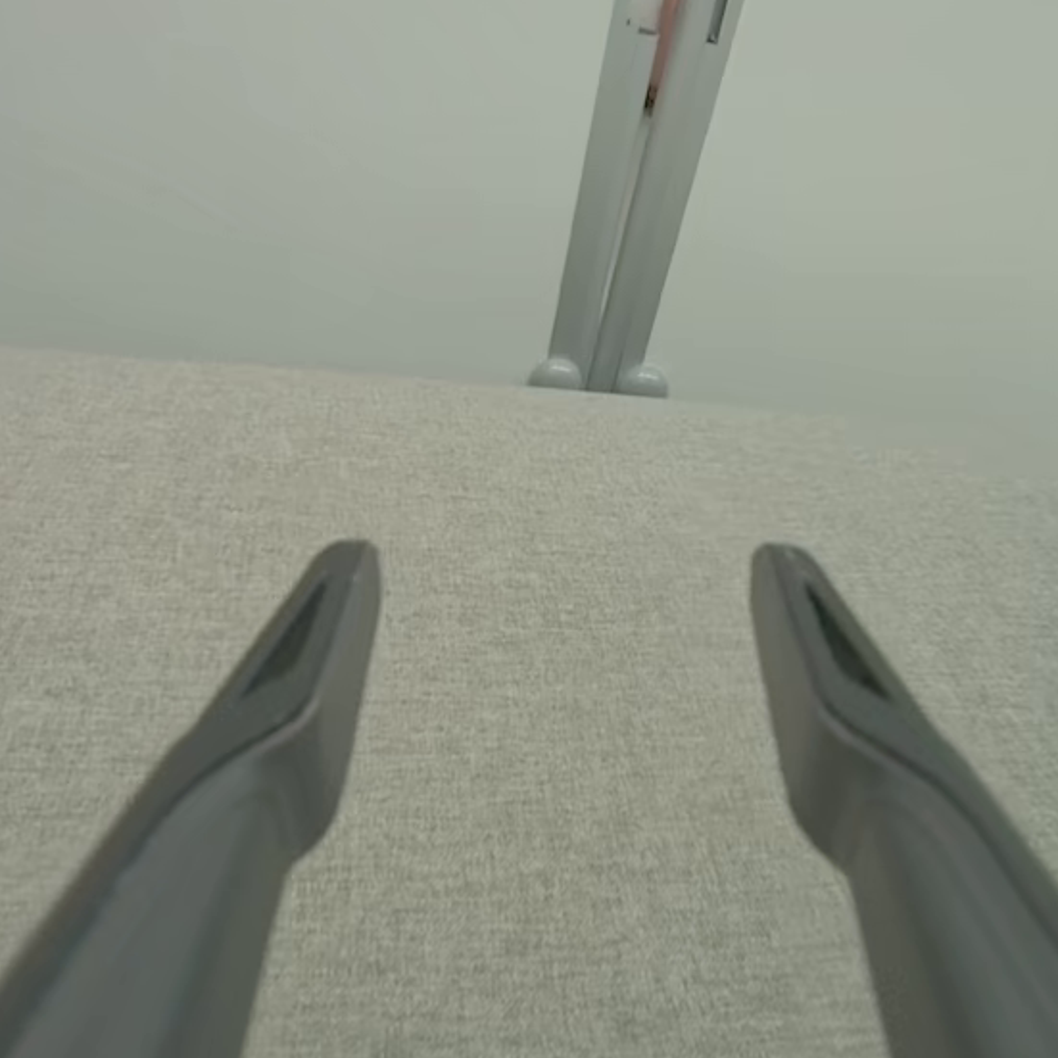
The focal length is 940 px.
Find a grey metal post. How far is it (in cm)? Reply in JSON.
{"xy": [671, 133], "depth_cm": 61.8}
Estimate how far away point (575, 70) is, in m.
0.586
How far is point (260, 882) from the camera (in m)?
0.075
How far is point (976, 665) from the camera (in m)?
0.271
